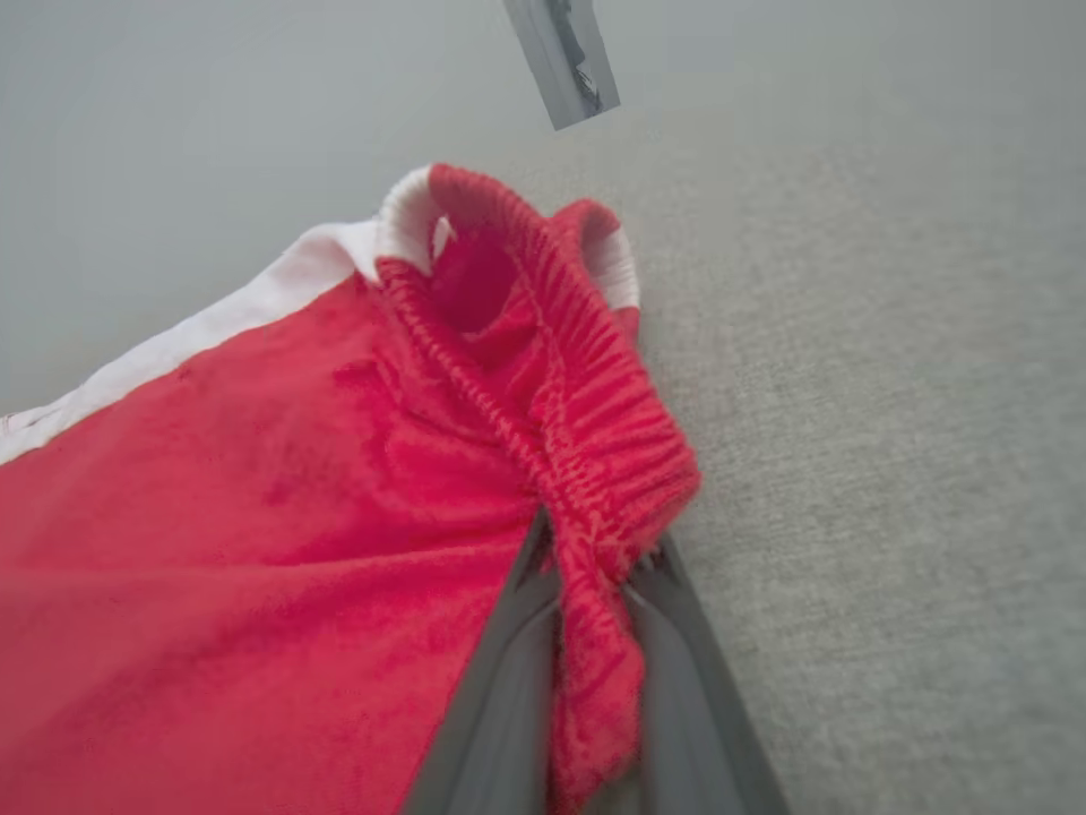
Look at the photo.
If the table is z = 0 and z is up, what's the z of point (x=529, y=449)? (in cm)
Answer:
About 1.8 centimeters
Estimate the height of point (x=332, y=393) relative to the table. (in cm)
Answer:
About 1.5 centimeters
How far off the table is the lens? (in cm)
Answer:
About 8.7 centimeters
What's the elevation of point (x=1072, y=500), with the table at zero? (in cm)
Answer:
About 0.0 centimeters
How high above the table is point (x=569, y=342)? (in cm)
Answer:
About 2.2 centimeters
